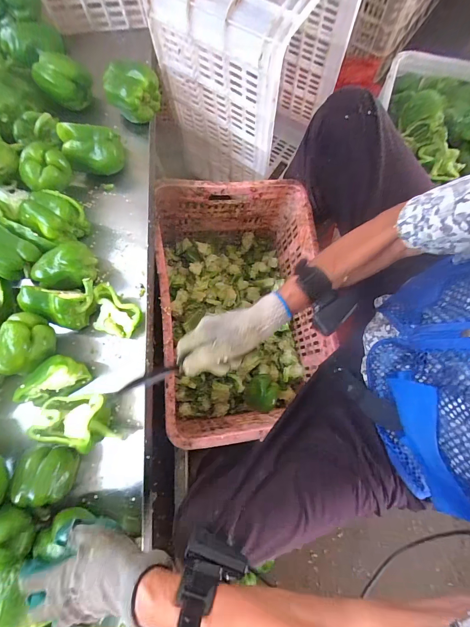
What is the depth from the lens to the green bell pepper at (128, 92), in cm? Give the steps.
Edge pixels: (131, 60), (131, 123)
Real size parallel to the image plane ≈ 11.5 cm
Apparent size = 123 - 60 = 63 px
Focal length ≈ 310 px
Distance = focal length · real size / apparent size = 310 · 11.5 / 63 = 56.6 cm
